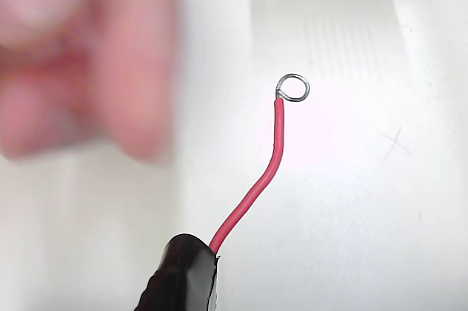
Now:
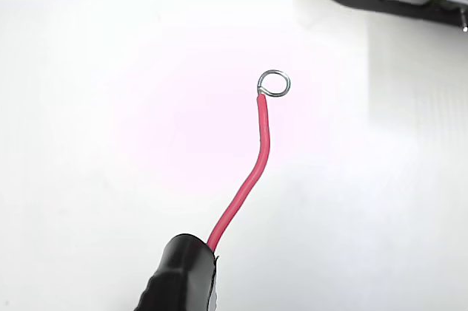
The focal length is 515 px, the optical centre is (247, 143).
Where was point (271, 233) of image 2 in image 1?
[157, 201]
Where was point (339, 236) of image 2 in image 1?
[232, 196]
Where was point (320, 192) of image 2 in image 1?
[206, 150]
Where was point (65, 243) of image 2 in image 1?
out of view
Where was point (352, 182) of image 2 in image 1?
[241, 135]
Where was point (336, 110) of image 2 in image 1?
[217, 62]
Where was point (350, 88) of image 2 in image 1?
[231, 37]
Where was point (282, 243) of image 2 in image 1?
[170, 211]
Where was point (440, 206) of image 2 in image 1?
[346, 149]
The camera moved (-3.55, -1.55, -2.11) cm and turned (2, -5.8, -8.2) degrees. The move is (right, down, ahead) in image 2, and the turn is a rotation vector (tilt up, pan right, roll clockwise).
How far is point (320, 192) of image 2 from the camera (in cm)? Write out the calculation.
Match in image 1: (206, 150)
Lens distortion: small
Corrected for the turn = (206, 150) rotated by (-2, 5.8, 8.2) degrees = (256, 166)
Parallax in x = 256 - 320 = -64 px
Pixels from centre = 256 - 247 = 9 px
Depth = (focal length * move right - pixels from centre * move ahead) / parallax = (515 * (-3.55) - 9 * (-2.11)) / (-64) = (-1828.25 - (-18.99)) / (-64) = -1809.26 / (-64) = 28.3 cm
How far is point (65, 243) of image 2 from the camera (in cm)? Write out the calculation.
Match in image 1: out of view, so can't triangulate
Depth ~ 26.8 cm
